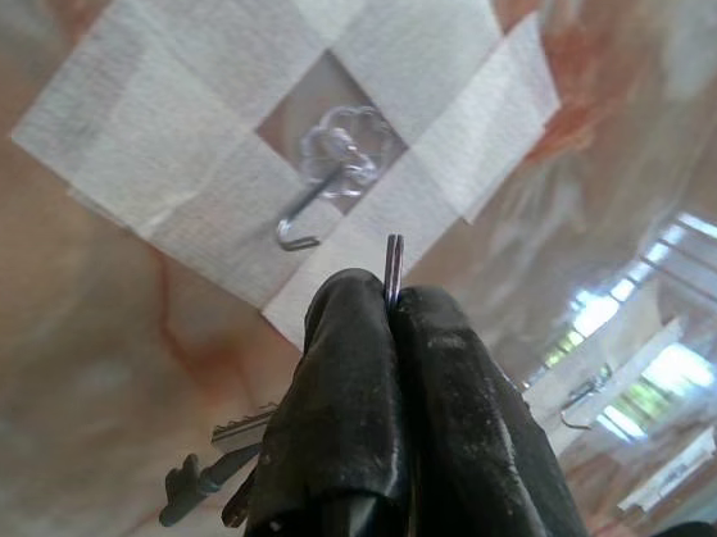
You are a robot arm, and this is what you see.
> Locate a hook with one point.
303,203
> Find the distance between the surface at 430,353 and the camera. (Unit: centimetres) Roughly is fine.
7 cm
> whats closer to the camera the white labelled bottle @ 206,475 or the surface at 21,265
No white labelled bottle in this image
